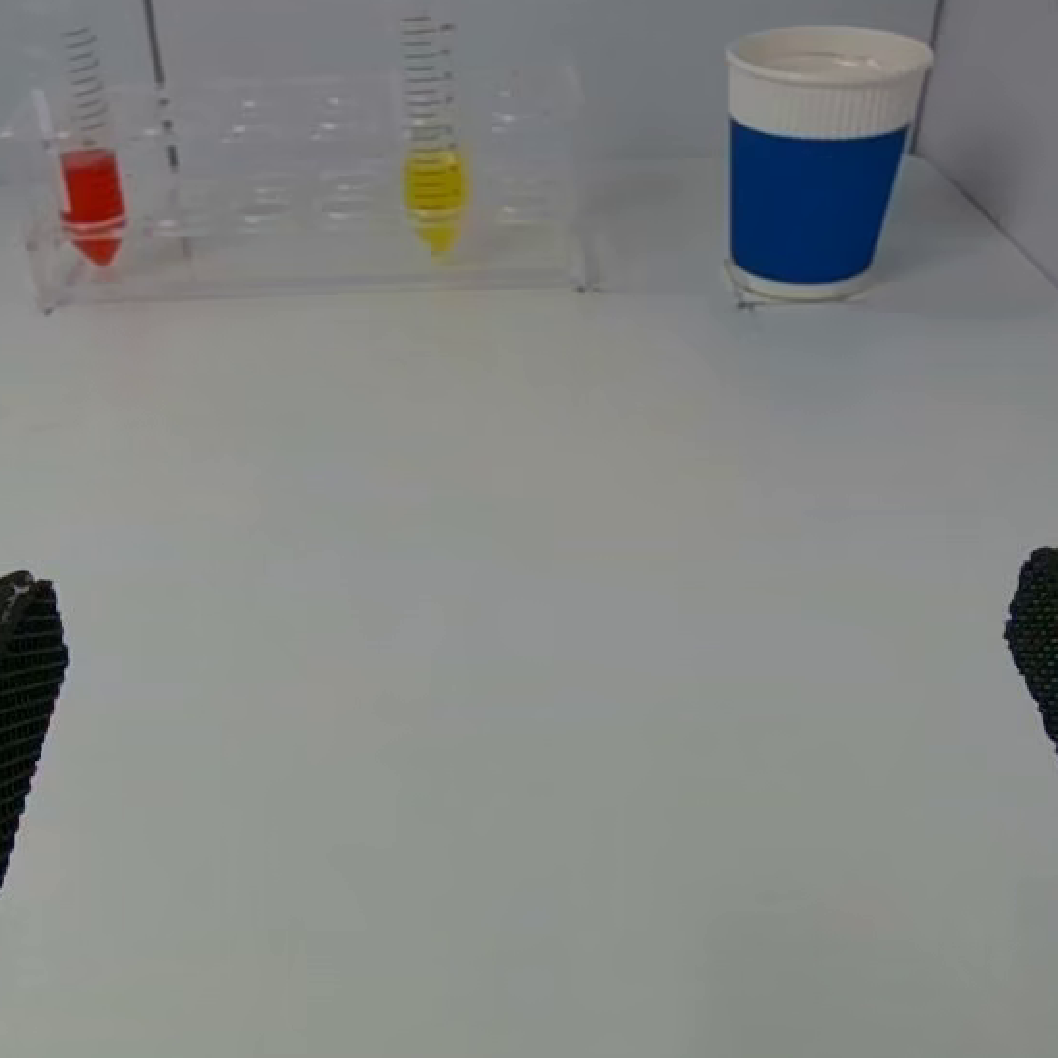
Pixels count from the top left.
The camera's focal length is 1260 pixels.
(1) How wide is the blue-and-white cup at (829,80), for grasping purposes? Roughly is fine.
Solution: 6 cm
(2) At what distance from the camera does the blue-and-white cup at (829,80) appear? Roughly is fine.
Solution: 46 cm
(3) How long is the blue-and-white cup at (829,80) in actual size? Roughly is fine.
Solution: 11 cm
